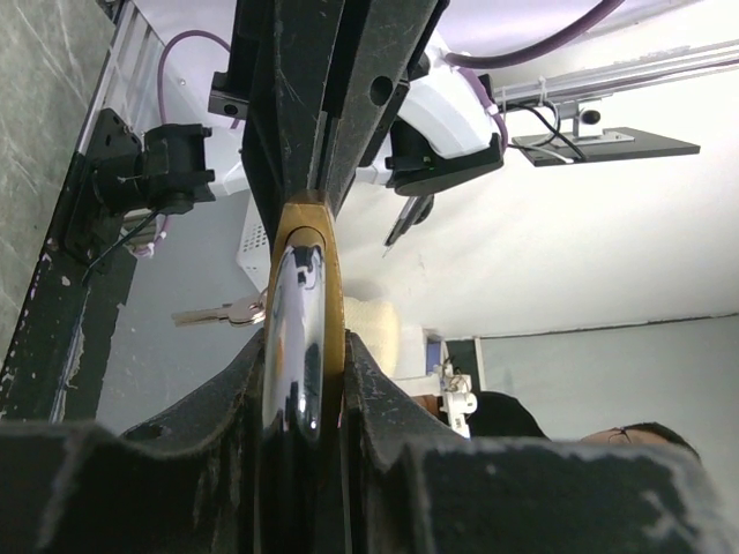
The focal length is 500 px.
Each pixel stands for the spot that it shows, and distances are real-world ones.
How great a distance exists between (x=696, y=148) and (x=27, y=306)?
82.8cm

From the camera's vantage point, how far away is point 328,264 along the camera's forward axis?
0.11 metres

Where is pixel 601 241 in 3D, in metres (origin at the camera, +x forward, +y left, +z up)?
(1.791, -0.802, 0.122)

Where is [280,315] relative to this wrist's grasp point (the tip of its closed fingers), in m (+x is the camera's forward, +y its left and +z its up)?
(-0.051, 0.001, 0.011)

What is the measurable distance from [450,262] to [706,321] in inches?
62.85

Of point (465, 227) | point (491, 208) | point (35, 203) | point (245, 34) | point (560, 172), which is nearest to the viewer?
point (245, 34)

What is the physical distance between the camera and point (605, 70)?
0.78 m

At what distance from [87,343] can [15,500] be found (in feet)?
1.82

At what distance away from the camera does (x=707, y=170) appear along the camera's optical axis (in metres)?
1.42

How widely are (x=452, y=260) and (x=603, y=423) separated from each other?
138.4 centimetres

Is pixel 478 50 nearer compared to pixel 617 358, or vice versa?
pixel 478 50

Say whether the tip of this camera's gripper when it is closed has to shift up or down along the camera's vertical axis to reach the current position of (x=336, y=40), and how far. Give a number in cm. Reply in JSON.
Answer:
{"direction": "up", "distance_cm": 9.5}

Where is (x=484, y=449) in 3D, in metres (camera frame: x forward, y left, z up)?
(0.034, -0.008, -0.012)

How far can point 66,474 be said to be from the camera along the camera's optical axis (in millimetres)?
35

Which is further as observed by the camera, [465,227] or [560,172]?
[465,227]

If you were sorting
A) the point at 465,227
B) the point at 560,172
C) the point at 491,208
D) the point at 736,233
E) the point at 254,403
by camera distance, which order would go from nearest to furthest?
the point at 254,403
the point at 560,172
the point at 491,208
the point at 465,227
the point at 736,233

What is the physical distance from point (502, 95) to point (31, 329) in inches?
28.44

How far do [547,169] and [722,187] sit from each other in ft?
1.83

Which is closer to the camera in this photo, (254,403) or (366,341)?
(254,403)

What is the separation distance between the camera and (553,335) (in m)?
2.77

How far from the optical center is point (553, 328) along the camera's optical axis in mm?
2700

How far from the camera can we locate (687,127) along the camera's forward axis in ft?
4.04

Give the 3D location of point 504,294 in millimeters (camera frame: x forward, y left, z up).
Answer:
(2221, -582, -78)

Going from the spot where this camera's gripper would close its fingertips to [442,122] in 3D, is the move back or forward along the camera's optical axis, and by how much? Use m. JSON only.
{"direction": "forward", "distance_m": 0.276}

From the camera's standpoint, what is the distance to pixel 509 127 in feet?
2.94

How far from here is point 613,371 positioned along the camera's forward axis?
2.65 m

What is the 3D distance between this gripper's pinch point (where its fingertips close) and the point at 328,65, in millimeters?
88
